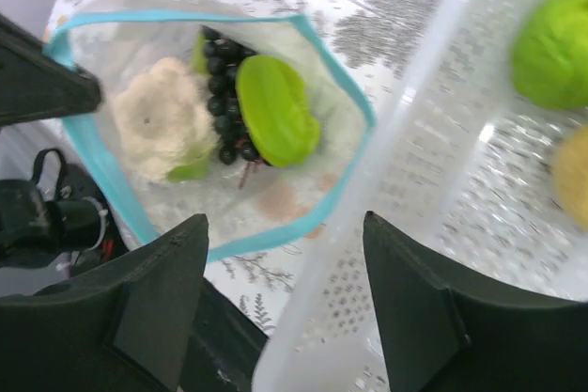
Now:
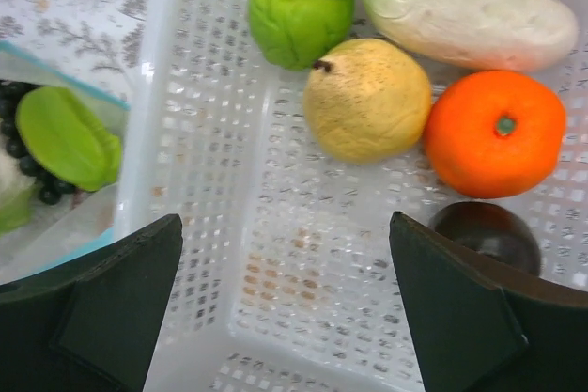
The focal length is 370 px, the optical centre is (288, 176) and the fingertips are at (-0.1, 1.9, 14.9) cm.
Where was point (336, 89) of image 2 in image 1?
out of view
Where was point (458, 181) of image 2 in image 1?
out of view
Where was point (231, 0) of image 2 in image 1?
[502, 16]
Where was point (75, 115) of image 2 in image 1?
[288, 89]
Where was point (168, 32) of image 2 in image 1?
[446, 45]
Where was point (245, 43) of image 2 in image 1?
[491, 64]
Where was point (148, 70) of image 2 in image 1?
[415, 85]
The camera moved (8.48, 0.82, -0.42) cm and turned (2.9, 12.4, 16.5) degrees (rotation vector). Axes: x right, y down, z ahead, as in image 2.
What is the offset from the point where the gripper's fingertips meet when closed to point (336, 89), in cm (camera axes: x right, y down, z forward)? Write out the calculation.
Same point in image 1: out of view, so can't triangulate
Depth by eye ≈ 19.2 cm
Right of the camera = (x − centre x) × depth ÷ focal length = (336 − 288) × 19.2 ÷ 370 = 2.5 cm
Down from the camera = (y − centre y) × depth ÷ focal length = (89 − 176) × 19.2 ÷ 370 = -4.5 cm
From the fingertips = (right, down, depth) − fingertips = (2.5, -4.5, 19.2) − (-0.1, 1.9, 14.9) = (2.6, -6.4, 4.3) cm
Would the fingertips close on that exact spot? no
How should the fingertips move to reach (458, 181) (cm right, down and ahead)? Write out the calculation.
Same point in image 1: out of view, so can't triangulate
Depth by eye ≈ 21.1 cm
Right of the camera = (x − centre x) × depth ÷ focal length = (458 − 288) × 21.1 ÷ 370 = 9.7 cm
Down from the camera = (y − centre y) × depth ÷ focal length = (181 − 176) × 21.1 ÷ 370 = 0.3 cm
From the fingertips = (right, down, depth) − fingertips = (9.7, 0.3, 21.1) − (-0.1, 1.9, 14.9) = (9.8, -1.6, 6.2) cm
Would the fingertips close on that exact spot? no
